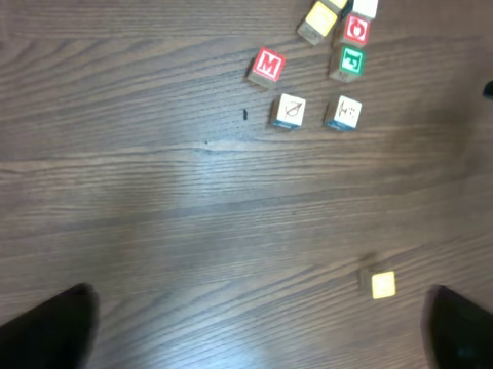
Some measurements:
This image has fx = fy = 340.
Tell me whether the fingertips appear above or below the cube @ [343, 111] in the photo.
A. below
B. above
A
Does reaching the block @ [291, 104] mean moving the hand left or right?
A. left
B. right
B
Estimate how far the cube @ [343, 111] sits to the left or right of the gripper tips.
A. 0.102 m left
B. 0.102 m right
B
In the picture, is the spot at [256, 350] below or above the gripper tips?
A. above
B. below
B
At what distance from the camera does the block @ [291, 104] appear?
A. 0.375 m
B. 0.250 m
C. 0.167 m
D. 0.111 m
A
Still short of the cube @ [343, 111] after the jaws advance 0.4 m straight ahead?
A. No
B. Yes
A
